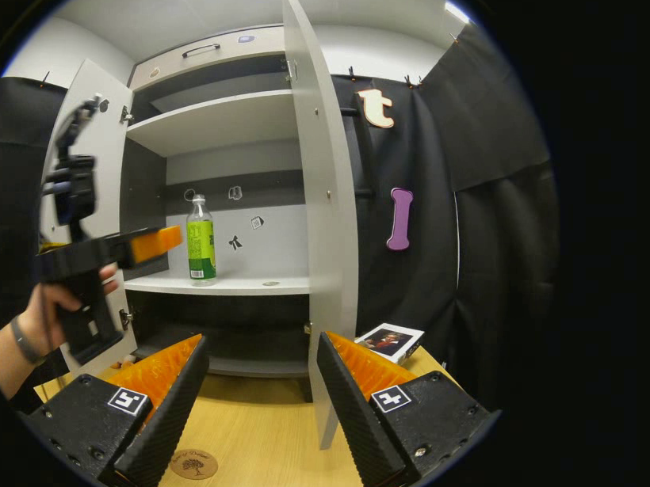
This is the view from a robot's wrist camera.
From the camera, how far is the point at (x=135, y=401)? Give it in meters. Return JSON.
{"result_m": 0.052}
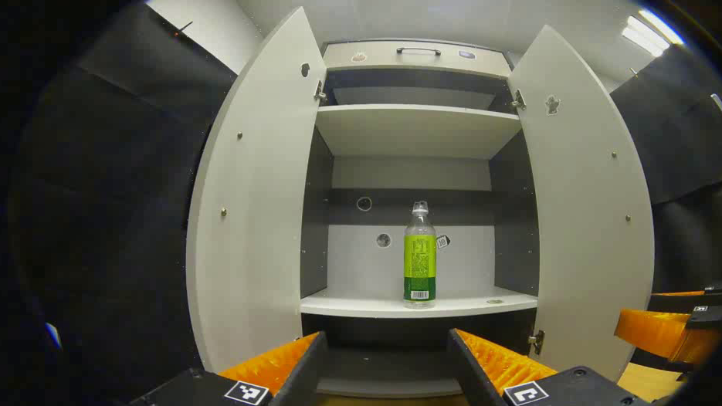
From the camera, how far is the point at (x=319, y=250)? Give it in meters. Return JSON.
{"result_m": 0.568}
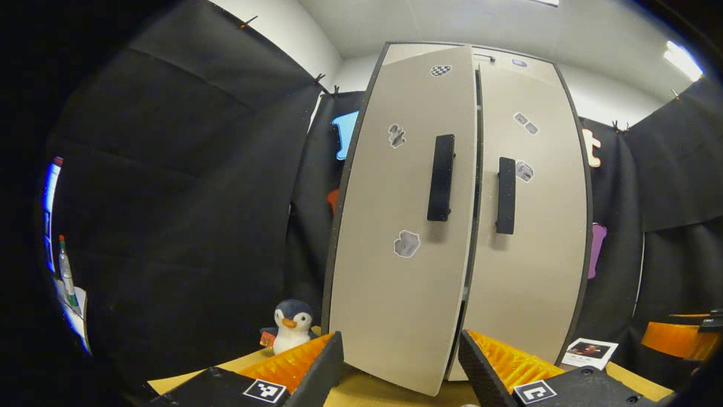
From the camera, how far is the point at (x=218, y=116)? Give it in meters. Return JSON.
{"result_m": 0.759}
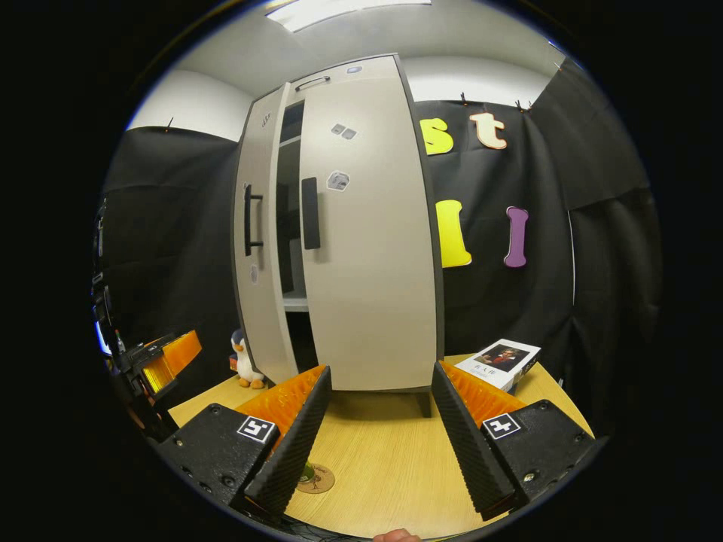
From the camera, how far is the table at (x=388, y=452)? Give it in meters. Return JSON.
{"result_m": 0.364}
